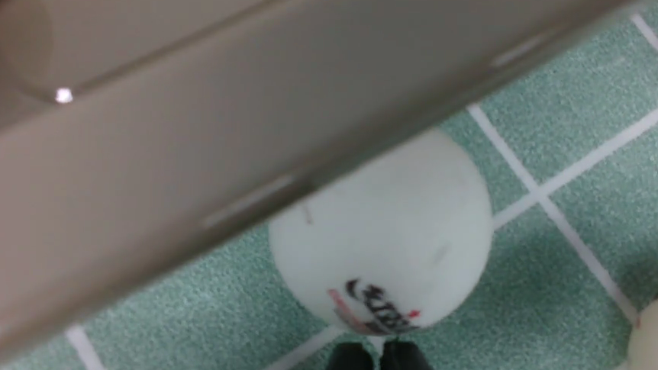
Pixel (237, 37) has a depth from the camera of 62 millimetres.
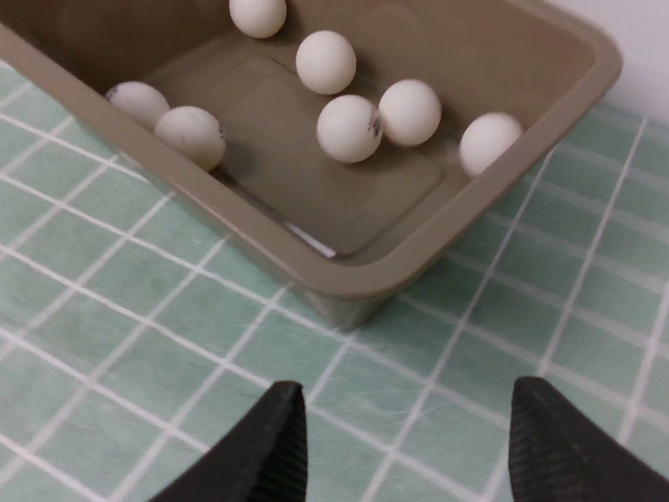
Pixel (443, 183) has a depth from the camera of 413 millimetres.
